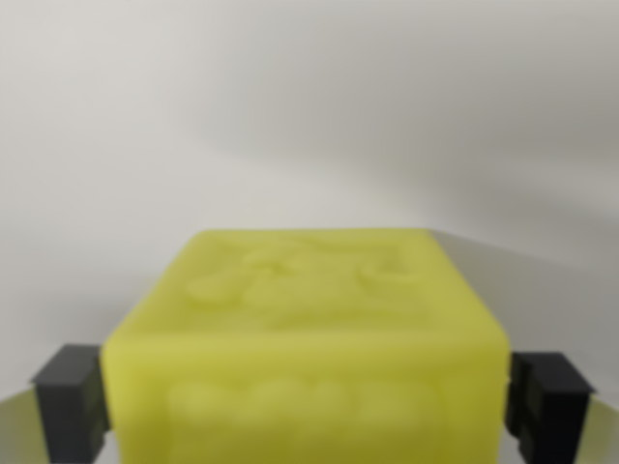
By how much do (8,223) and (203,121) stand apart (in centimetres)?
5.1

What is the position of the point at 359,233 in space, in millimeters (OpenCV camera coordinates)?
(9, 0, 111)

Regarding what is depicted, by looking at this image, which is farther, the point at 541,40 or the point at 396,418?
the point at 541,40

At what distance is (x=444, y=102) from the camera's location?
10.6cm

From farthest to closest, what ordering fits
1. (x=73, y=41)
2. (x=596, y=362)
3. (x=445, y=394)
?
1. (x=596, y=362)
2. (x=73, y=41)
3. (x=445, y=394)

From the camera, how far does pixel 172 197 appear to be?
11.1cm

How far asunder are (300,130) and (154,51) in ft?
0.112

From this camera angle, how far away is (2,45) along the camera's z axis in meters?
0.102

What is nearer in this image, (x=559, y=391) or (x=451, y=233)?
(x=559, y=391)

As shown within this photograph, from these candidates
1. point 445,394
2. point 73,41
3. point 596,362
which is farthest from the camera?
point 596,362

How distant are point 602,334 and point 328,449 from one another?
0.083 meters

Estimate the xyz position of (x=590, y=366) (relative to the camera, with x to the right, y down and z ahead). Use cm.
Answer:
(6.8, 3.3, 12.3)

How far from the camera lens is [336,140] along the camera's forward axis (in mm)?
108

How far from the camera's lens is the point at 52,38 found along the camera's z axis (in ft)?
0.334

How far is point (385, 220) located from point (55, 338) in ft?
0.279

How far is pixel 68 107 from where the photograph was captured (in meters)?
0.106

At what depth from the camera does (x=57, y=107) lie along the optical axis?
0.106 metres

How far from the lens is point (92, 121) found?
0.349 feet

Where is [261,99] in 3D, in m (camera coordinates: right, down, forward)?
(-0.012, -0.029, 0.105)

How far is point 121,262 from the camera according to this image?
11.5 centimetres

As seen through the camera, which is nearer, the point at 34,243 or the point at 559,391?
the point at 559,391

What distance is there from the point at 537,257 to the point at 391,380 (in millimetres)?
61

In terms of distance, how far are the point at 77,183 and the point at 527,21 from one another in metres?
0.102
